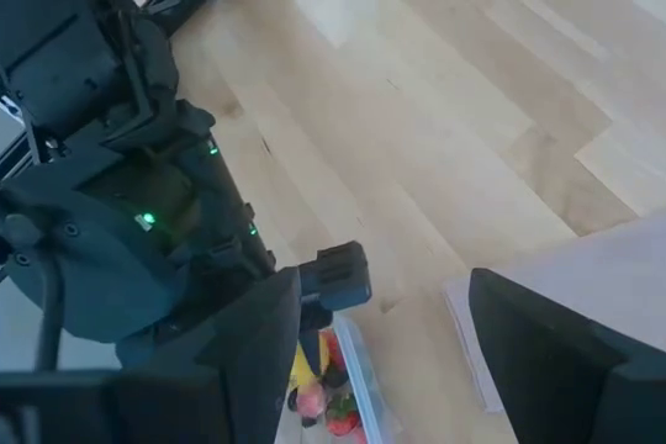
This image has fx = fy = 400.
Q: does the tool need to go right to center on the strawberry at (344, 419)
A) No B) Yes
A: A
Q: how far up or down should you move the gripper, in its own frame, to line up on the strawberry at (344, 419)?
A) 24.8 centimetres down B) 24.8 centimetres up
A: A
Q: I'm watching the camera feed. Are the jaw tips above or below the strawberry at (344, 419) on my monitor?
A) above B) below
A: A
